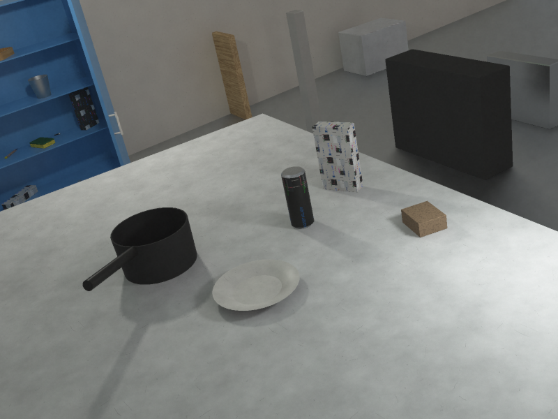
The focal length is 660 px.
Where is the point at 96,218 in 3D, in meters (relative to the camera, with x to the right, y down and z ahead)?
(-0.481, 0.025, 1.751)

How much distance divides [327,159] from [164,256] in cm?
47.0

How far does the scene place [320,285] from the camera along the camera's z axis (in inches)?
50.29

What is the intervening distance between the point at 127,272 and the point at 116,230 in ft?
0.348

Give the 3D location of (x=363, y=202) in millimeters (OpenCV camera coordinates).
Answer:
(196, -17, 1550)

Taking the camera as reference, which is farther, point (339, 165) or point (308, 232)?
point (339, 165)

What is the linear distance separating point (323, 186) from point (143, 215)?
0.447 metres

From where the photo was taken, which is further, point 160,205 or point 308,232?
point 160,205

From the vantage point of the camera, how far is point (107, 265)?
1.273m

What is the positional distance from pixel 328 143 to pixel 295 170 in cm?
16.3

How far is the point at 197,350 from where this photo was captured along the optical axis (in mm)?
1171

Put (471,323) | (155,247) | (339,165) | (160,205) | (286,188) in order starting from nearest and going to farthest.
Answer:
(471,323) < (155,247) < (286,188) < (339,165) < (160,205)

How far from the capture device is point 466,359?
1.025 metres

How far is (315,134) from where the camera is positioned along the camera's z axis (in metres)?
1.581

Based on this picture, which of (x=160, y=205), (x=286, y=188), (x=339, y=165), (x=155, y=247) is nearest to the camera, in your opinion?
(x=155, y=247)

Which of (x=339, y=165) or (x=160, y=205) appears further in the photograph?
(x=160, y=205)

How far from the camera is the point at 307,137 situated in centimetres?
198.4

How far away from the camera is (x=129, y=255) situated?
133.4cm

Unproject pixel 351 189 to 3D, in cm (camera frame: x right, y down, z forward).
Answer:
(17.5, -4.8, 160.5)

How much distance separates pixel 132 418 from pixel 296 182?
0.610 meters

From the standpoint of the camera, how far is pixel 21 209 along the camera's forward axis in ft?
6.249

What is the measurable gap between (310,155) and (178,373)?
0.886 metres

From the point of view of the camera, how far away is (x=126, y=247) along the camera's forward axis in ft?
4.483
